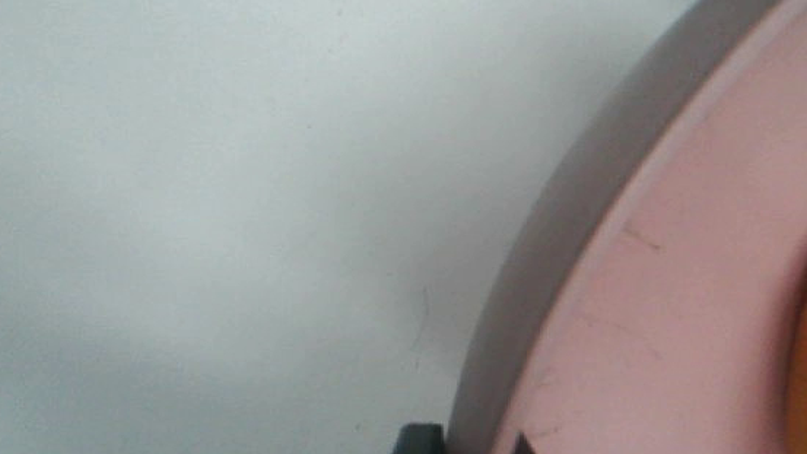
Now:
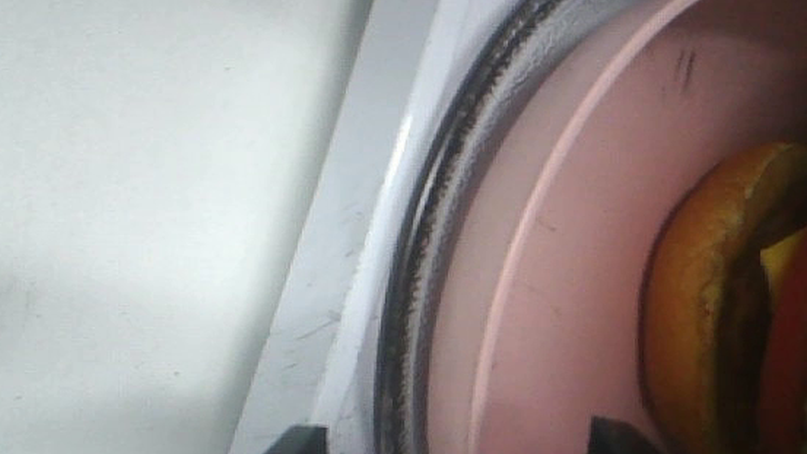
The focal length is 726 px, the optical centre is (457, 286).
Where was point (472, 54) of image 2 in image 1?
out of view
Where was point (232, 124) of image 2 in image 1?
out of view
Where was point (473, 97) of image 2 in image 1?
out of view
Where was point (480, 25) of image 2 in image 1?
out of view
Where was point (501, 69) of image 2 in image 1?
out of view
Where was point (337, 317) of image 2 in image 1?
out of view
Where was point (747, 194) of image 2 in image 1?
out of view
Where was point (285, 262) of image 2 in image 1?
out of view
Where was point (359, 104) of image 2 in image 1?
out of view
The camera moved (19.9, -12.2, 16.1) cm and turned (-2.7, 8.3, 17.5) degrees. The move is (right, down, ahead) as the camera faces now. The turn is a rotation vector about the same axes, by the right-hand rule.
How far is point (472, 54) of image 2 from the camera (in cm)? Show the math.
Match in image 1: out of view, so can't triangulate
Depth ≈ 16.6 cm
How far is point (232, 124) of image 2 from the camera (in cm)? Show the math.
Match in image 1: out of view, so can't triangulate
Depth ≈ 18.4 cm
